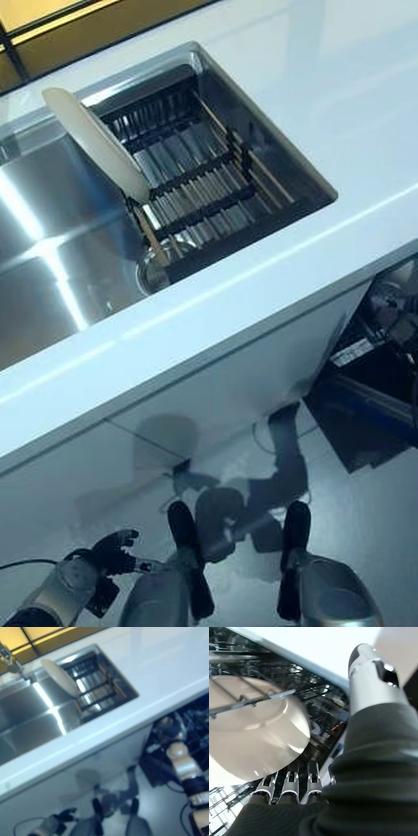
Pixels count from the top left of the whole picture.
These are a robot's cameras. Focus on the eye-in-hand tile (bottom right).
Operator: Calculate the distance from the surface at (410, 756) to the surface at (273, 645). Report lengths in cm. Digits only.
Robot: 15.5
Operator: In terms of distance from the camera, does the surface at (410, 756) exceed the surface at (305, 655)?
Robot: No
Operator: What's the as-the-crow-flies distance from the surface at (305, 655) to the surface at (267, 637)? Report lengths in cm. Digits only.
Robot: 5.1
